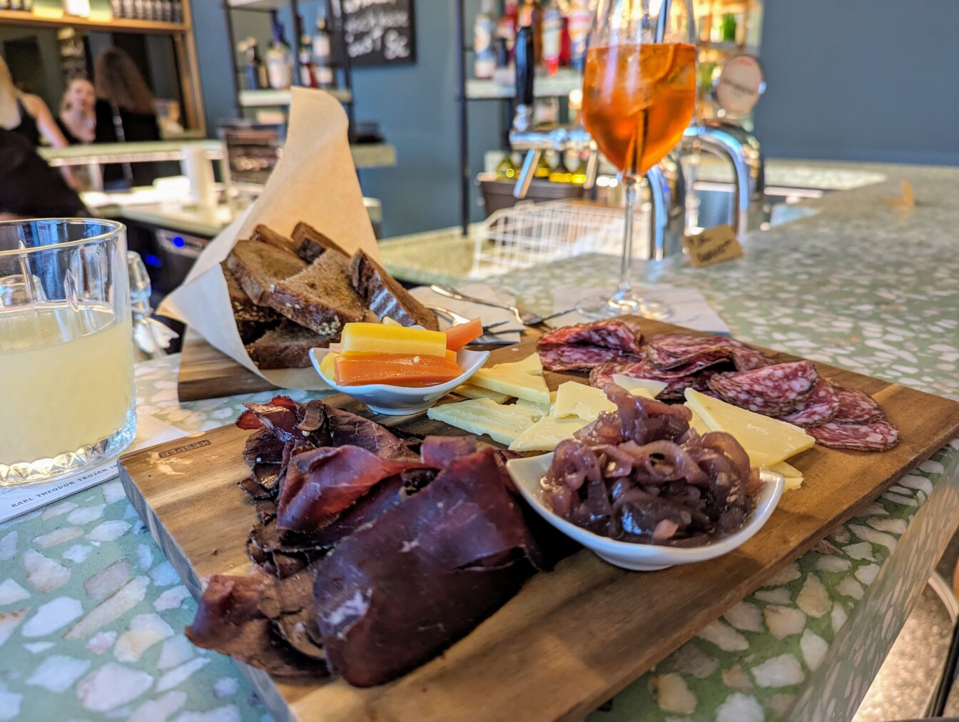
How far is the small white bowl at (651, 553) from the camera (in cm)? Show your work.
Edges: (507, 470), (781, 495)
Physical size ≈ 9.2 cm
Size in the image = √((781 - 507)² + (495 - 470)²) = 275 px
Focal length ≈ 670 px
Depth = focal length · physical size / size in the image = 670 · 9.2 / 275 = 22.4 cm
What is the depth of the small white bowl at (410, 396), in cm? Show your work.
Edges: (309, 356), (488, 357)
Physical size ≈ 9.2 cm
Size in the image = √((488 - 309)² + (357 - 356)²) = 179 px
Depth = focal length · physical size / size in the image = 670 · 9.2 / 179 = 34.4 cm
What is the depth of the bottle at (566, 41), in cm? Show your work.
Edges: (567, 17), (564, 66)
Physical size ≈ 18.7 cm
Size in the image = √((567 - 564)² + (66 - 17)²) = 49 px
Depth = focal length · physical size / size in the image = 670 · 18.7 / 49 = 255.7 cm
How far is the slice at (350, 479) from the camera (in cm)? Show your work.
Edges: (295, 532), (415, 461)
Physical size ≈ 4.7 cm
Size in the image = √((415 - 295)² + (532 - 461)²) = 139 px
Depth = focal length · physical size / size in the image = 670 · 4.7 / 139 = 22.7 cm
